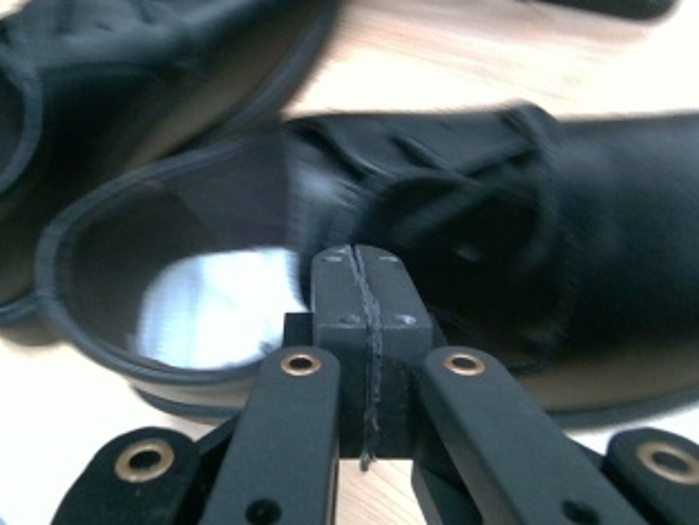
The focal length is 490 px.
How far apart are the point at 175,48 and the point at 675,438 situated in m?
0.218

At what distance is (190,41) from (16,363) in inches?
7.33

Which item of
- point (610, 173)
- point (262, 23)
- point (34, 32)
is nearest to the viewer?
point (610, 173)

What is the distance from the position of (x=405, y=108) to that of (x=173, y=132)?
0.385 feet

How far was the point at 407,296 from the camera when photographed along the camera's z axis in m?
0.088

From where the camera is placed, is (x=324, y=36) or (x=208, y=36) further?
(x=324, y=36)

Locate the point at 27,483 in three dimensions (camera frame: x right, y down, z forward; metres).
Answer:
(-0.149, 0.103, 0.213)

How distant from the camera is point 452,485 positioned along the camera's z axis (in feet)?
0.233

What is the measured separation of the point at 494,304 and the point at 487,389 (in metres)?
0.057

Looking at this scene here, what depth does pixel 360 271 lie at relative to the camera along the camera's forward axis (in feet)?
0.321

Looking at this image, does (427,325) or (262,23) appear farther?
(262,23)

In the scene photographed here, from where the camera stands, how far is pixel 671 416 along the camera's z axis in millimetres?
176

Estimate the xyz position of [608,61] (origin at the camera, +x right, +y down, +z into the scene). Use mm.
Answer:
(123, -96, 240)

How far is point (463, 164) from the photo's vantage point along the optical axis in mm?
109

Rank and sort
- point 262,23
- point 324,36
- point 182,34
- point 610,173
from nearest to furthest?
point 610,173 < point 182,34 < point 262,23 < point 324,36

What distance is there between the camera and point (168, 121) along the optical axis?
216 mm

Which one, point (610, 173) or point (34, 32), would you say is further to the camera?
point (34, 32)

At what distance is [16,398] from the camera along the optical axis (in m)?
0.233

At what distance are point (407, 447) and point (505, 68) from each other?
0.222 m

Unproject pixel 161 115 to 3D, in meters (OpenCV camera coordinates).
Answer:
(-0.084, -0.066, 0.211)

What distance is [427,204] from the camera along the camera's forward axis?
0.109 metres

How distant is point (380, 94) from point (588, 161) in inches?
6.76

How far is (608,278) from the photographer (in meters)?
0.110
